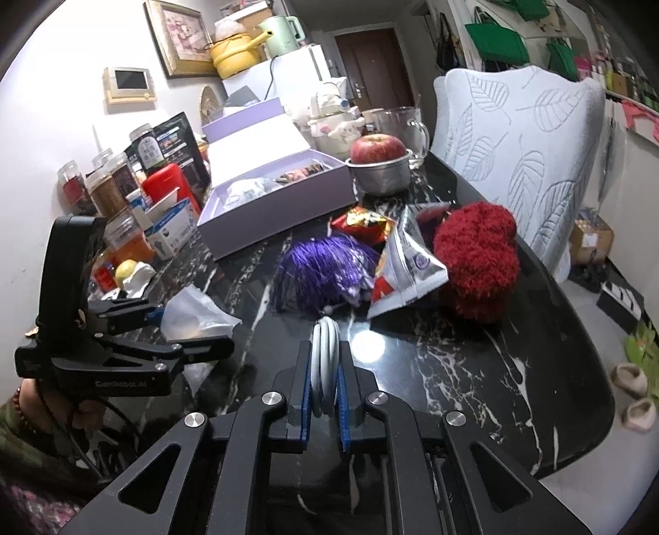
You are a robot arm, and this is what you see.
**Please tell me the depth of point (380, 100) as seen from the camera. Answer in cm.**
302.7 cm.

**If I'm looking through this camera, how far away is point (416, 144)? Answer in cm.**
36.1 cm.

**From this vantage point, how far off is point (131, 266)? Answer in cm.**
34.0 cm.

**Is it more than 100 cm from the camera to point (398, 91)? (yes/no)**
Yes.

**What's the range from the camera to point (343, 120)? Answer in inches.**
17.8 in.

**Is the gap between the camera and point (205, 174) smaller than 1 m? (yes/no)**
Yes.

